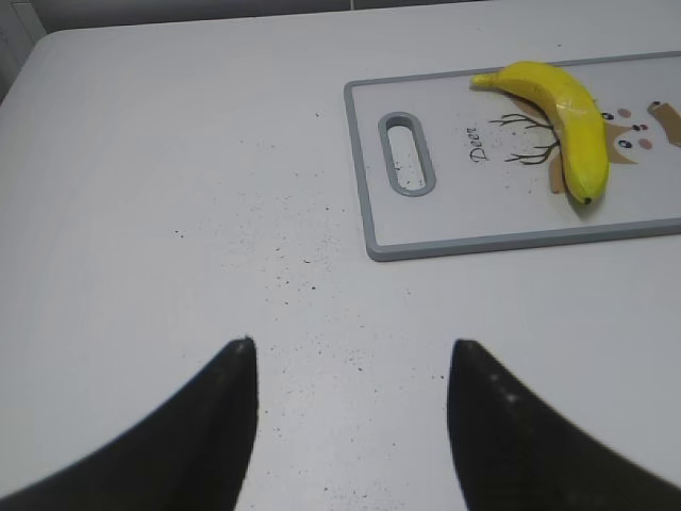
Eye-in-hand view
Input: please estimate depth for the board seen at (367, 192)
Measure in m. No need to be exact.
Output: Approx. 0.44 m.
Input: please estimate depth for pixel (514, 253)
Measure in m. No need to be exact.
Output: Approx. 0.40 m.
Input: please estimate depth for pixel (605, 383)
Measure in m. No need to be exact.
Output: Approx. 0.34 m.
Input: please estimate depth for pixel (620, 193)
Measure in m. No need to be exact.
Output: Approx. 0.43 m.
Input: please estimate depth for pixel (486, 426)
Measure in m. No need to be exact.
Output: Approx. 0.09 m.
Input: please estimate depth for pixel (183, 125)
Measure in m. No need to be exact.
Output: Approx. 0.52 m.
